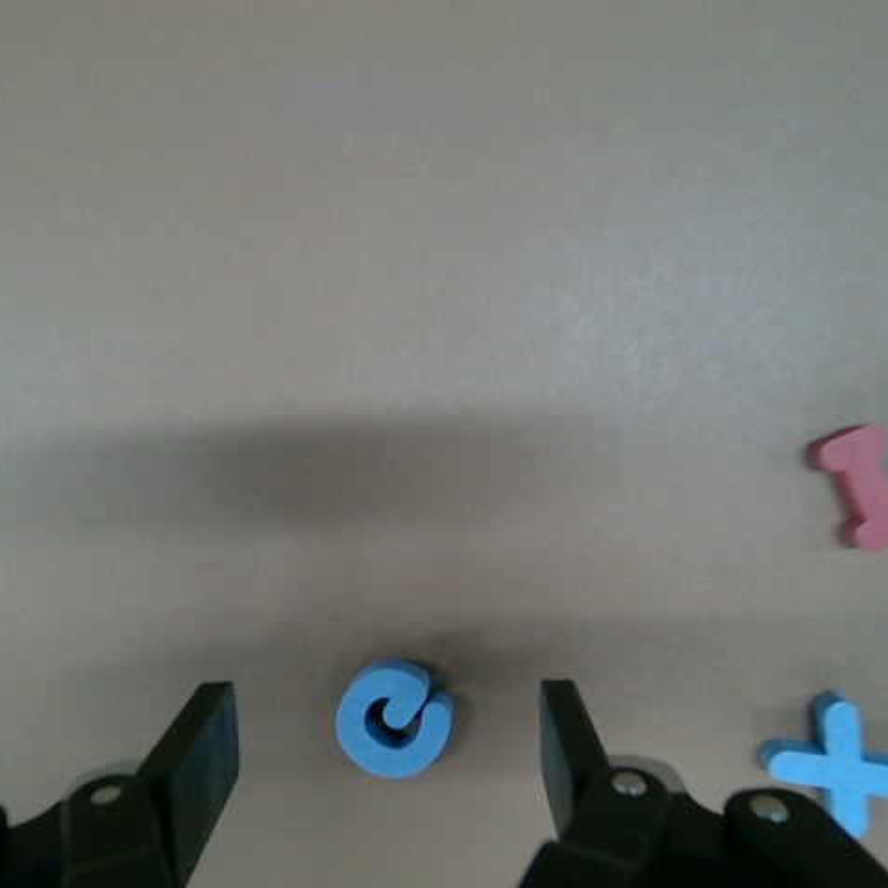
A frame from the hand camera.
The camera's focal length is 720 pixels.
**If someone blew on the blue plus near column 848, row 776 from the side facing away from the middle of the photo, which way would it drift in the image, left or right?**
left

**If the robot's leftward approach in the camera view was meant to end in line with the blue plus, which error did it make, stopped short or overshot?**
overshot

